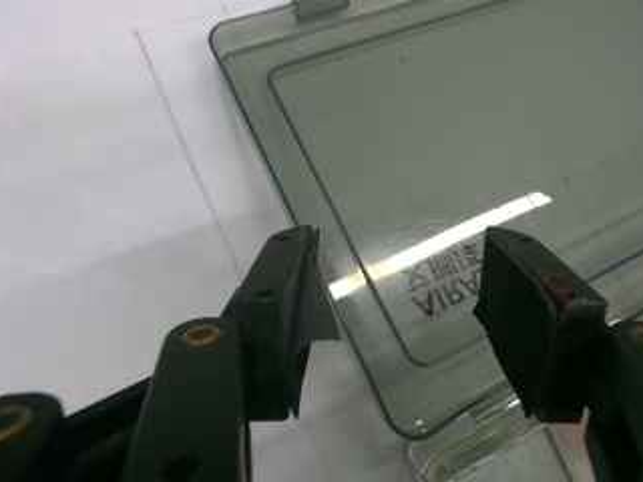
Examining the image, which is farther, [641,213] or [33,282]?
[641,213]

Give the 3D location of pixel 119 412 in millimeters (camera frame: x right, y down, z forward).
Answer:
(-30, 26, 68)

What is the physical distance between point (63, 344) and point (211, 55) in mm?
101

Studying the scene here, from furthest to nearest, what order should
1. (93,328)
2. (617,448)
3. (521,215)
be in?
(521,215) > (93,328) > (617,448)

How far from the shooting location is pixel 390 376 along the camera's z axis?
0.135m

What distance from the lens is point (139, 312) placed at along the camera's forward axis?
0.131 metres

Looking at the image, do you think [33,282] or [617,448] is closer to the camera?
[617,448]

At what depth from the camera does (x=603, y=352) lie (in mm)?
67

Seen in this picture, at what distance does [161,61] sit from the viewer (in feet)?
0.483

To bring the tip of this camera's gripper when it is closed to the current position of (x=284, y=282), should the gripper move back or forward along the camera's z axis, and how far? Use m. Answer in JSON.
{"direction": "back", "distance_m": 0.033}

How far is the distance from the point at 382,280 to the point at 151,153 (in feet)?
0.273

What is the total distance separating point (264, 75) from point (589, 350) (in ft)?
0.416

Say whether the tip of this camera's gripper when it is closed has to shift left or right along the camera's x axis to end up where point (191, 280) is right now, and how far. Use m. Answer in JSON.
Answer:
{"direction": "left", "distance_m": 0.057}

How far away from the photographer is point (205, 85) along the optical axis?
0.147 m

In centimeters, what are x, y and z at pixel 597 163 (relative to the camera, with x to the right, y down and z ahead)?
(10.6, -3.0, 15.8)

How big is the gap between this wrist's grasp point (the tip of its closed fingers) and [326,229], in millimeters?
36

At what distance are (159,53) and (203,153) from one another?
0.038 metres

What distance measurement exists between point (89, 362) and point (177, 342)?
0.075 metres

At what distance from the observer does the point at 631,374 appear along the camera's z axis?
0.188 feet

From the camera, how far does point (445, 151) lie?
0.498ft

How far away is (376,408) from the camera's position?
0.133 metres

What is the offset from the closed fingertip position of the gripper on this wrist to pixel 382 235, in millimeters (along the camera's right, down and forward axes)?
(2, -9, 31)

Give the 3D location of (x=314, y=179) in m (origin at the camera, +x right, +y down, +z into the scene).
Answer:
(-0.002, -0.020, 0.144)

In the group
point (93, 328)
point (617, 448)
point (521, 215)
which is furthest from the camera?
point (521, 215)

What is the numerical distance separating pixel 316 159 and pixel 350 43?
46mm

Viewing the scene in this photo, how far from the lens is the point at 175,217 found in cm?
13.8

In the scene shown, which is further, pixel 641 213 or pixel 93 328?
pixel 641 213
